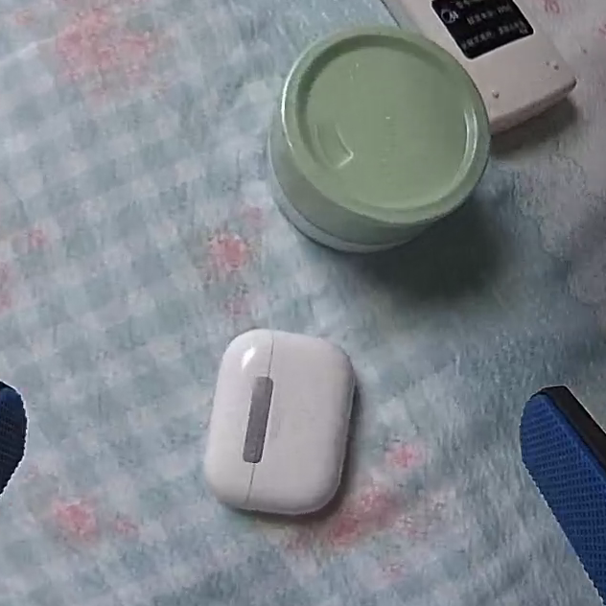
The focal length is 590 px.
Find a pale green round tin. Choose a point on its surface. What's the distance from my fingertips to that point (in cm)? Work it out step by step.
Where the fingertips would meet: at (274, 376), depth ≈ 13.1 cm
Pale green round tin: at (379, 133), depth ≈ 17.7 cm
Forward = object depth - fingertip depth = 17.7 - 13.1 = 4.6 cm
Right of the fingertips ≈ 3.2 cm
Down from the fingertips ≈ -6.2 cm
Total distance = √(forward² + right² + down²) = √(4.6² + 3.2² + (-6.2)²) = 8.4 cm
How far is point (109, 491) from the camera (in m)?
0.171
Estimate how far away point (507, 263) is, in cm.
21.0
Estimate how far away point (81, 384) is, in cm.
18.0
